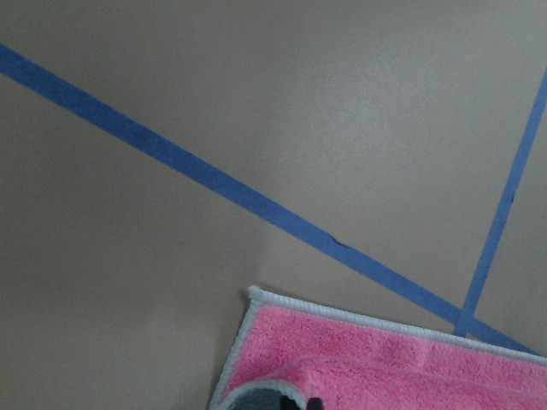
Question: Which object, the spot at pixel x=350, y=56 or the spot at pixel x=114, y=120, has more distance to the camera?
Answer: spot at pixel x=350, y=56

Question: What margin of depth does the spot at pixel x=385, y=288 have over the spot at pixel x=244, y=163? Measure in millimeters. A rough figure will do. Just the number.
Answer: 31

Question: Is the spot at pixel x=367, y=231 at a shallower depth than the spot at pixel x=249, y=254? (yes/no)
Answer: No

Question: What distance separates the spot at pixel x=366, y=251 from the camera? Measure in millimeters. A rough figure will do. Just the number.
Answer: 228

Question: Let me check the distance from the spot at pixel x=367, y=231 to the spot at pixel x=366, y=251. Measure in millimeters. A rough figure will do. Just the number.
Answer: 11

